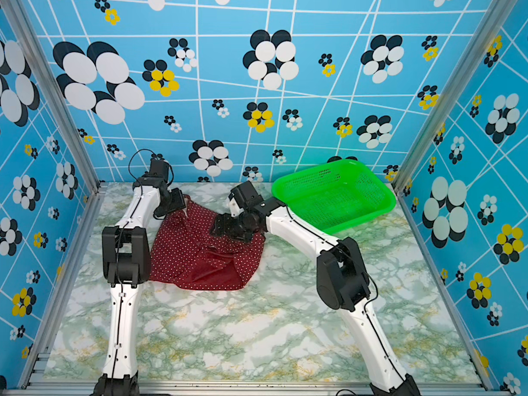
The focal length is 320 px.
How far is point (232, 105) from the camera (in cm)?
102.0
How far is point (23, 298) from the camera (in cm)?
85.3
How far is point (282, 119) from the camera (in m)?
1.058
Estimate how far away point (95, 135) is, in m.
1.100
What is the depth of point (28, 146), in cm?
87.1
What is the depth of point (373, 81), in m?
0.948
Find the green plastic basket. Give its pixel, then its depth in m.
(334, 196), 1.186 m
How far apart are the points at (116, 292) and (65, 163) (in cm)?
59.6
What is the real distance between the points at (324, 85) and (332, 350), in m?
0.759
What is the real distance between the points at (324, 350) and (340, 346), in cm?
4.8
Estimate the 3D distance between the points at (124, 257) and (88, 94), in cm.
57.0
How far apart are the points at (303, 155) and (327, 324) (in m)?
0.588
